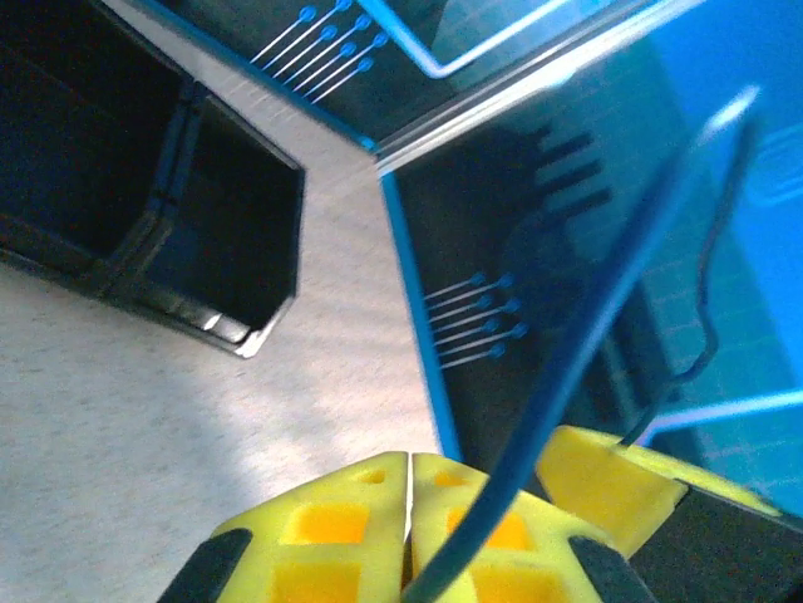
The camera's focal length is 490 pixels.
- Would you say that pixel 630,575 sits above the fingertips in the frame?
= No
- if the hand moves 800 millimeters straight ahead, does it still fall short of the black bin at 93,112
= No
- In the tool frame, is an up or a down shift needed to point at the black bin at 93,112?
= up
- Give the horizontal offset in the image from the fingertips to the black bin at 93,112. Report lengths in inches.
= left 9.7
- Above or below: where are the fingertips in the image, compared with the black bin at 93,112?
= Below
